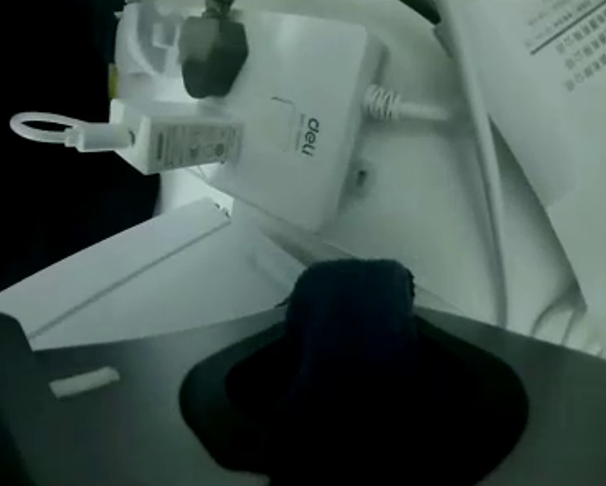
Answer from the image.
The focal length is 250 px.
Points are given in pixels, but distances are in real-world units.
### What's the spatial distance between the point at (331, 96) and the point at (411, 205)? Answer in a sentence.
Measured point to point, the point at (331, 96) and the point at (411, 205) are 65 millimetres apart.

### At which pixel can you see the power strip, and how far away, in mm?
(307, 139), 93 millimetres

